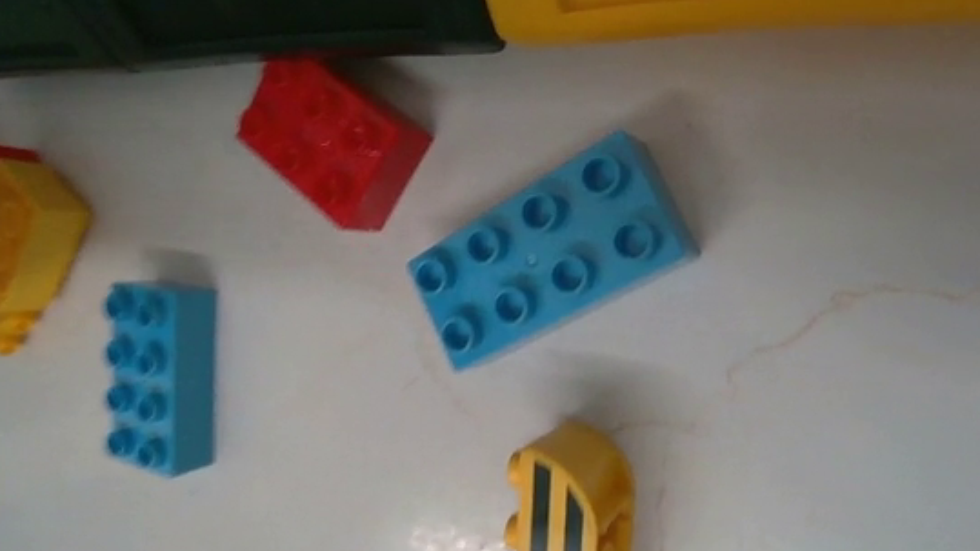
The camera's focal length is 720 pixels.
Q: To keep the red brick near (x=331, y=139) in view, which half of the photo should you cover, the right or left?
A: left B: right
A: B
Q: If the long blue brick near (x=551, y=273) slid into the red brick near (x=331, y=139), which way would the red brick near (x=331, y=139) get knocked from the camera's view, right or left?
A: right B: left
A: B
